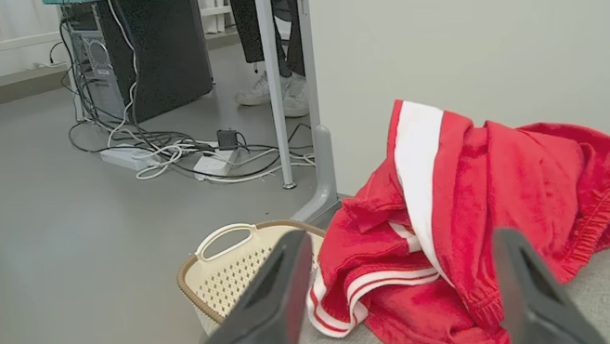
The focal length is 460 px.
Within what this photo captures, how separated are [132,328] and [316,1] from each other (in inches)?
29.00

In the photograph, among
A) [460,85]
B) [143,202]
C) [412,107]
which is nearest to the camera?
[412,107]

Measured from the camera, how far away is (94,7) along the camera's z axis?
1.882 metres

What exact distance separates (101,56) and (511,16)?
1.689m

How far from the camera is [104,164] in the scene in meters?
1.811

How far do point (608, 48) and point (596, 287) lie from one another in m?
0.541

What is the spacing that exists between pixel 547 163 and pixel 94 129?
218.4cm

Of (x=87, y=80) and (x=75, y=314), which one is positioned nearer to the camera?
(x=75, y=314)

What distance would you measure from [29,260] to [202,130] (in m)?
0.904

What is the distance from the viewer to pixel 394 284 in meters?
0.278

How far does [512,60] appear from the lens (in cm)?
74.5

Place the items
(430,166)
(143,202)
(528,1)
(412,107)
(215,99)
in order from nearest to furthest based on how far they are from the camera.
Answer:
(430,166) < (412,107) < (528,1) < (143,202) < (215,99)

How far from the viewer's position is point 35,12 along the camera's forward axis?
2.954 metres

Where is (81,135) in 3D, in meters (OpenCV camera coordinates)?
(-0.904, -0.144, 2.150)

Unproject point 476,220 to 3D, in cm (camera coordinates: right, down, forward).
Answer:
(10.6, 3.0, 26.8)

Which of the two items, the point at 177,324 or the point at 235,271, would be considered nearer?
the point at 235,271

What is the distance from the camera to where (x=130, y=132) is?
2.031m

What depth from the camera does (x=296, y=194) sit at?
4.555 feet

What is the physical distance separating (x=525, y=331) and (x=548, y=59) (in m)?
0.760

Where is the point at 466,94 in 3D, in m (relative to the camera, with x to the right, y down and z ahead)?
(0.298, -0.147, 0.821)

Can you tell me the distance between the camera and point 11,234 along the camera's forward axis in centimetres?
141.5

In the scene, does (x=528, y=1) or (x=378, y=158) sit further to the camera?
(x=378, y=158)

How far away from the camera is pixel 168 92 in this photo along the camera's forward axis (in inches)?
90.37
